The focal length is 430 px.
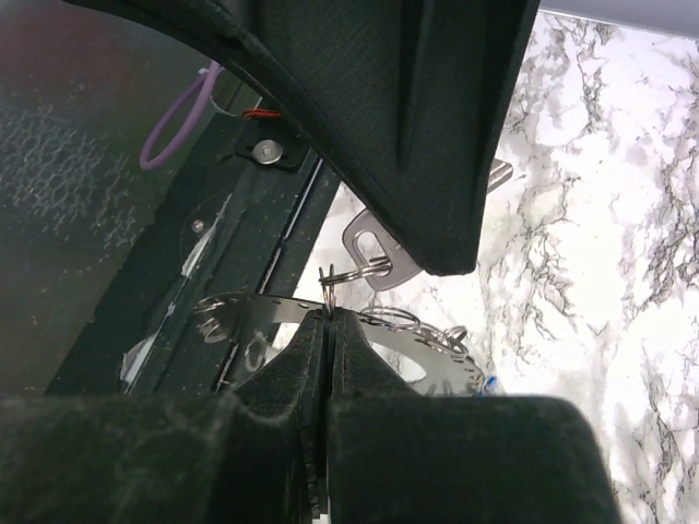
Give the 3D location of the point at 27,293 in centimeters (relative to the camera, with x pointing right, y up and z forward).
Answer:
(-28.5, -2.4, 37.0)

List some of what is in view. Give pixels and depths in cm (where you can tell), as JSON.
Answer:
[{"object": "grey key", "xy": [400, 269], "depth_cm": 12.0}, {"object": "flat grey keyring", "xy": [246, 309]}]

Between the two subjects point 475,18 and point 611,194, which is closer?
point 475,18

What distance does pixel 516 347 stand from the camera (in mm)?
344

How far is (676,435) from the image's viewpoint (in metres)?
0.313

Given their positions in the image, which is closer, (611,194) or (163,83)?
(611,194)

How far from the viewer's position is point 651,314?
35.4 centimetres

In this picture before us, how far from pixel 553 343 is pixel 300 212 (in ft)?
0.814

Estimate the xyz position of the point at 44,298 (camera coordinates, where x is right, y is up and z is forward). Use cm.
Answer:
(-26.8, -2.9, 36.8)

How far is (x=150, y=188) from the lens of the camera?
41.6 cm

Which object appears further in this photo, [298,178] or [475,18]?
[298,178]

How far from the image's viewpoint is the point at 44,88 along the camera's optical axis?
48.0 cm

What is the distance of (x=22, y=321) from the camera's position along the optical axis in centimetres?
35.9

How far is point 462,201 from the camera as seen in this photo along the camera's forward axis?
0.110 metres

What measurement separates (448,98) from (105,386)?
0.348 meters

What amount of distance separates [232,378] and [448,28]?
31.0cm

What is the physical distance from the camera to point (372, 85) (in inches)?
3.66

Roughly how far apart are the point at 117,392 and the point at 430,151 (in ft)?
1.091
